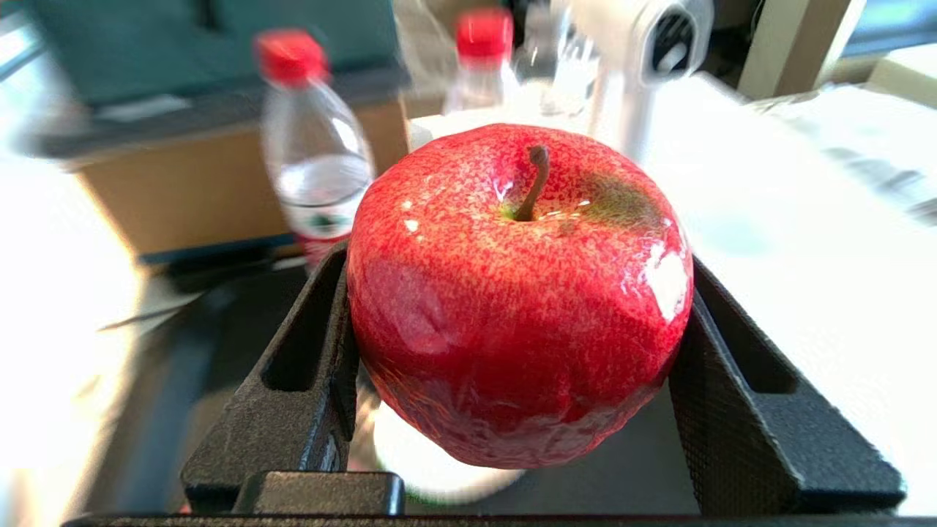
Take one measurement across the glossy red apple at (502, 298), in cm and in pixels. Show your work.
Actual size ≈ 6.0 cm
Opposite edges: (357, 335), (690, 252)
Size in pixels = sqrt((690 - 357)^2 + (335 - 252)^2) = 343 px
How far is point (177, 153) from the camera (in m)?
0.378
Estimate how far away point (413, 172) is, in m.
0.089
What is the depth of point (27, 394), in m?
0.362
